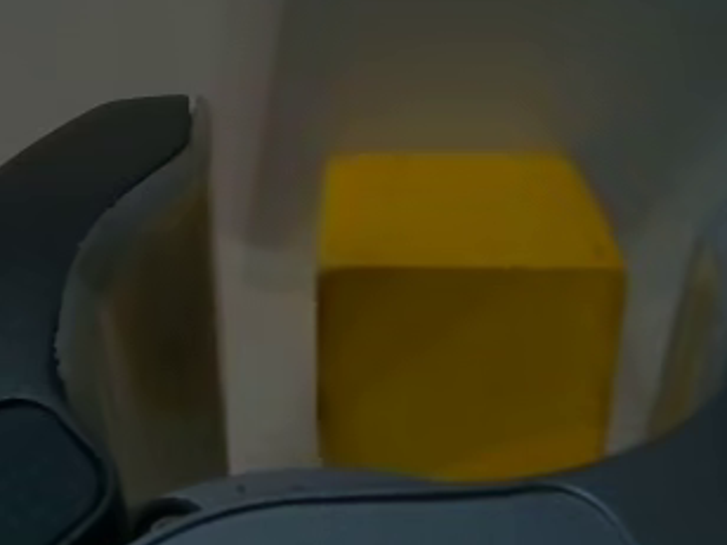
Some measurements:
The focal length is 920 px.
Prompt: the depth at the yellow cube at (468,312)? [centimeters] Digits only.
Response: 12.9

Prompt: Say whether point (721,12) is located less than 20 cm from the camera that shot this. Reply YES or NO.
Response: YES

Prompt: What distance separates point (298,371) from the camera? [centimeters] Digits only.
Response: 18.2

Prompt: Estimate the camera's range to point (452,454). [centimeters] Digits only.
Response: 13.8

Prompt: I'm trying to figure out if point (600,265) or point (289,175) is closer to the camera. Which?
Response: point (600,265)

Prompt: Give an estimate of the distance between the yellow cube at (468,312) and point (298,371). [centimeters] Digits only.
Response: 6.1

